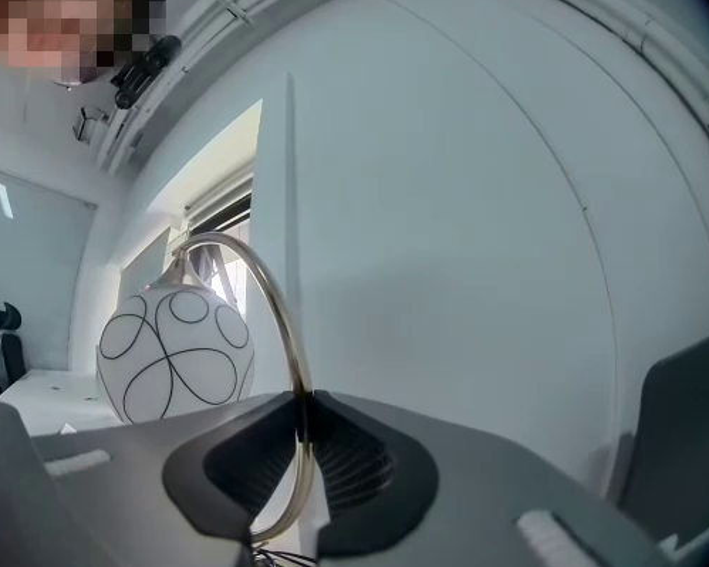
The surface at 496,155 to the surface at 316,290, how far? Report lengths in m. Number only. 0.339
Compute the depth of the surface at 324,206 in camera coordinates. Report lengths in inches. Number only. 13.8
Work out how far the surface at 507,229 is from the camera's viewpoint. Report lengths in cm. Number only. 25.0
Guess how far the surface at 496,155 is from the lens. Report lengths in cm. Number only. 26.8
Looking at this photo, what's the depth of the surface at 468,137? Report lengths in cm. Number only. 28.7
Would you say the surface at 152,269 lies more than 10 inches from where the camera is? Yes
